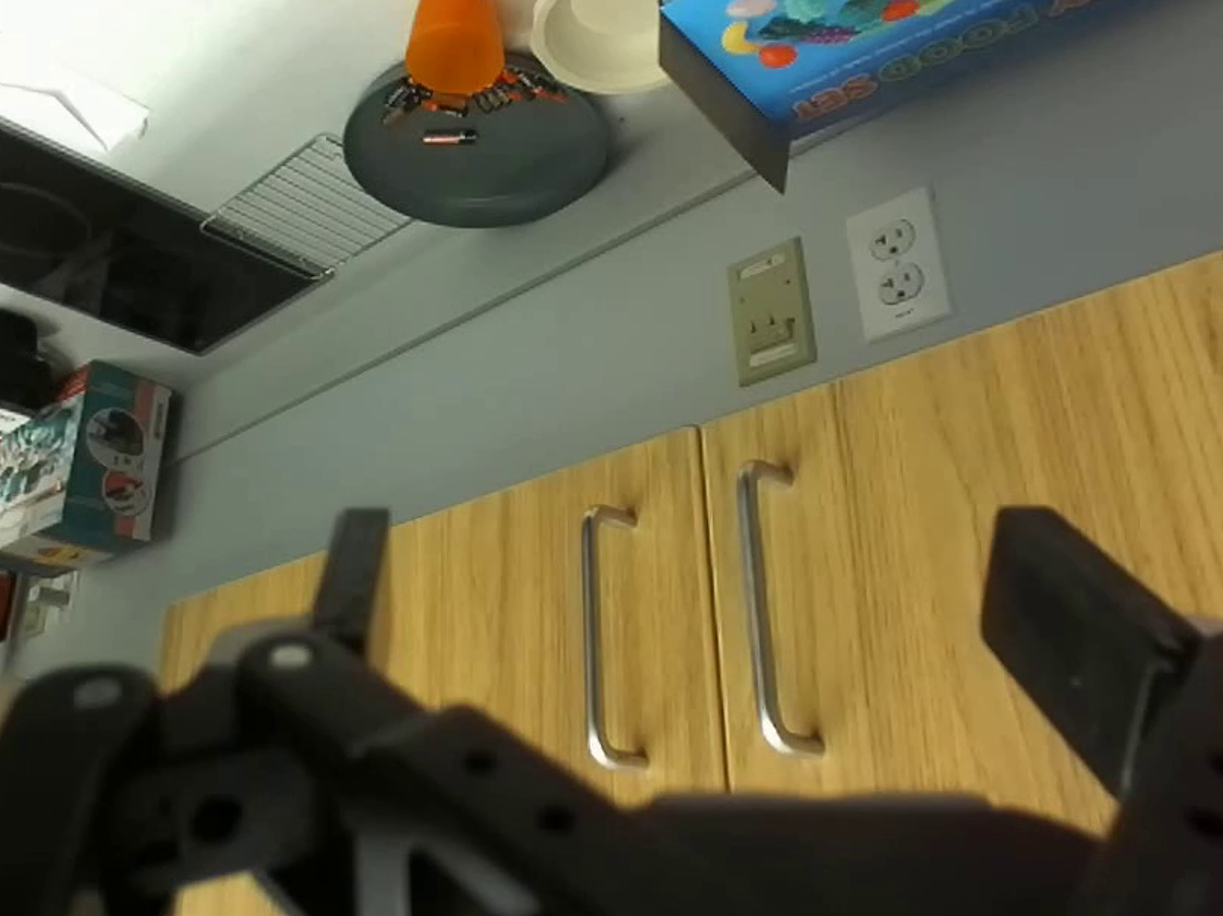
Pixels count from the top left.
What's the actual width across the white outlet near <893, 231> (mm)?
65 mm

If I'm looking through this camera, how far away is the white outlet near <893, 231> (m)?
0.856 m

